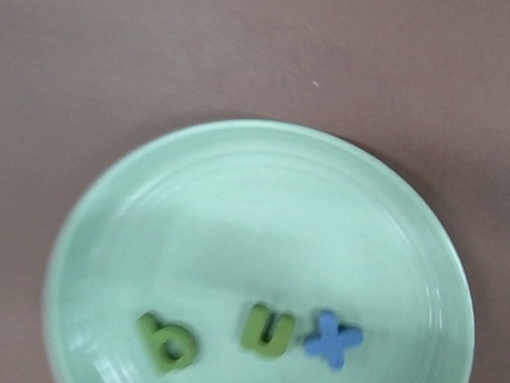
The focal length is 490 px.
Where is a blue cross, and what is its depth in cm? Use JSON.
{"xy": [333, 341], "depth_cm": 24.0}
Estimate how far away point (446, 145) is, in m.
0.225
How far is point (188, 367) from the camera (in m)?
0.255
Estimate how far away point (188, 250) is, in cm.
24.0
